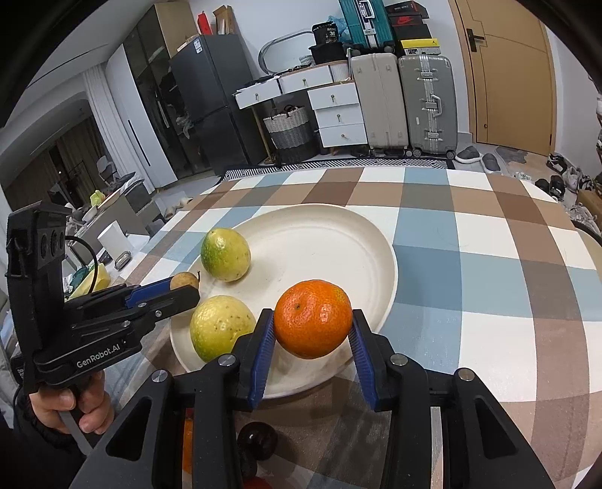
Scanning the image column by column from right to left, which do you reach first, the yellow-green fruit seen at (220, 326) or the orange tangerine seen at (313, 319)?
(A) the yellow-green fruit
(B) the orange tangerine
B
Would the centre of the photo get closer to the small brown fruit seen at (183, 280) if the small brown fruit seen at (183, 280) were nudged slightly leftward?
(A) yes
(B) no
B
